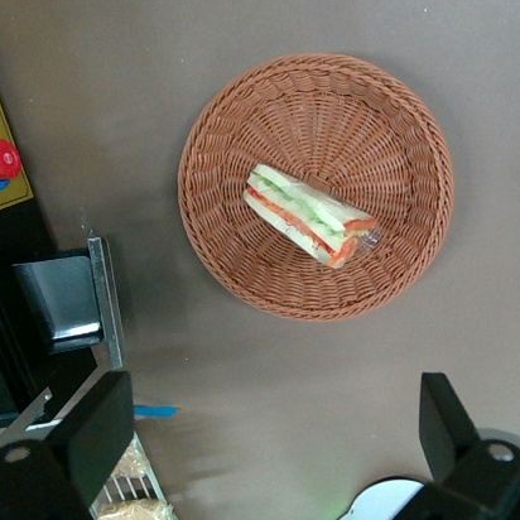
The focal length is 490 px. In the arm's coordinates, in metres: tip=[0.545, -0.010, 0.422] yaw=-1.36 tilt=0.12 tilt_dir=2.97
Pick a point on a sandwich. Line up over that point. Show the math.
Sandwich: pixel (309, 213)
Going straight down, the gripper lands at: (319, 171)
Error right in the image ≈ -0.007 m
Error up in the image ≈ -0.028 m
Image right, in the arm's axes = (cos(yaw), sin(yaw)) = (cos(-1.36), sin(-1.36)) = (0.209, -0.978)
Image up, in the arm's axes = (-sin(yaw), cos(yaw)) = (0.978, 0.209)
Move = error right × image right + error up × image up = -0.007 × (0.209, -0.978) + (-0.028) × (0.978, 0.209) = (-0.029, 0.001) m
New position = tip + move = (0.545, -0.010) + (-0.029, 0.001) = (0.516, -0.009) m
Distance to move = √((-0.029)² + 0.001²) = 0.029 m
Lined up before moving (within 0.02 m)? 0.029 ≥ 0.02, so no
